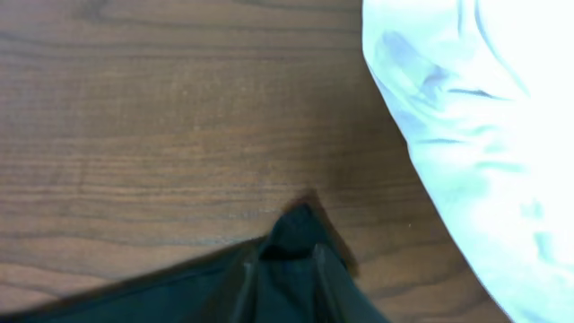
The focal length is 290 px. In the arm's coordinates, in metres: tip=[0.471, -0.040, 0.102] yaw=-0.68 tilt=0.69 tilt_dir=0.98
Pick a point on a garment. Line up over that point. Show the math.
Garment: at (278, 281)
Spot straight below the gripper: (295, 251)
Offset right in the picture ≈ -0.011 m
Offset up in the picture ≈ -0.019 m
Picture right, in the arm's axes = (cos(yaw), sin(yaw)) = (cos(-0.68), sin(-0.68)) = (0.778, -0.629)
Picture up, in the arm's axes = (-sin(yaw), cos(yaw)) = (0.629, 0.778)
Move = offset right × picture right + offset up × picture up = -0.011 × (0.778, -0.629) + (-0.019) × (0.629, 0.778) = (-0.021, -0.008) m
Target = tip + move = (0.471, -0.040) + (-0.021, -0.008) = (0.450, -0.048) m
Length of the move = √((-0.021)² + (-0.008)²) = 0.022 m
Lined up before moving (within 0.02 m)? 0.022 ≥ 0.02, so no
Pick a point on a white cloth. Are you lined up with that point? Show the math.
White cloth: at (469, 58)
Spot straight below the gripper: (295, 251)
Offset right in the picture ≈ 0.117 m
Offset up in the picture ≈ 0.124 m
Picture right, in the arm's axes = (cos(yaw), sin(yaw)) = (cos(-0.68), sin(-0.68)) = (0.778, -0.629)
Picture up, in the arm's axes = (-sin(yaw), cos(yaw)) = (0.629, 0.778)
Move = offset right × picture right + offset up × picture up = 0.117 × (0.778, -0.629) + 0.124 × (0.629, 0.778) = (0.169, 0.023) m
Target = tip + move = (0.471, -0.040) + (0.169, 0.023) = (0.640, -0.017) m
Length of the move = √(0.169² + 0.023²) = 0.171 m
Lined up (within 0.02 m)? 0.171 ≥ 0.02, so no
